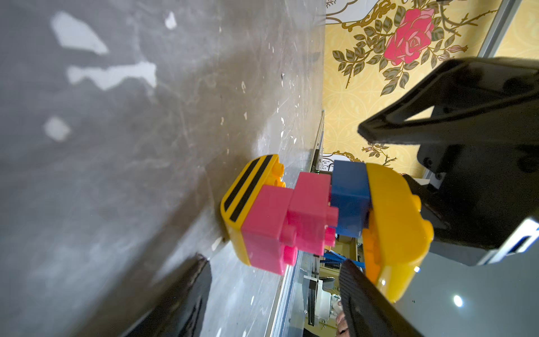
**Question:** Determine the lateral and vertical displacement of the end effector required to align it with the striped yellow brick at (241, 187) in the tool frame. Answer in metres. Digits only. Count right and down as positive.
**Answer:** [-0.017, -0.026]

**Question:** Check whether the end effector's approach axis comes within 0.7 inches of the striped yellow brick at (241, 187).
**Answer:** No

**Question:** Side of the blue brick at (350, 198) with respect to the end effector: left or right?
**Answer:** right

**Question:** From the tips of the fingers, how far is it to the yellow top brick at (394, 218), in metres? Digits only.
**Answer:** 0.062

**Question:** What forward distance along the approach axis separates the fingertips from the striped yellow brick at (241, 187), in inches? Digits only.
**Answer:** 1.2

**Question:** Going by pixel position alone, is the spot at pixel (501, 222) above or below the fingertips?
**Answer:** Above

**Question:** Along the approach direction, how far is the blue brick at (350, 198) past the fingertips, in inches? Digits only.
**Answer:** 0.6

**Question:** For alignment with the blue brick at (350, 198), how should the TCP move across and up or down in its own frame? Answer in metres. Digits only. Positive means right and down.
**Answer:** [0.041, -0.029]

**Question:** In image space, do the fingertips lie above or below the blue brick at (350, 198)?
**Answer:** Below

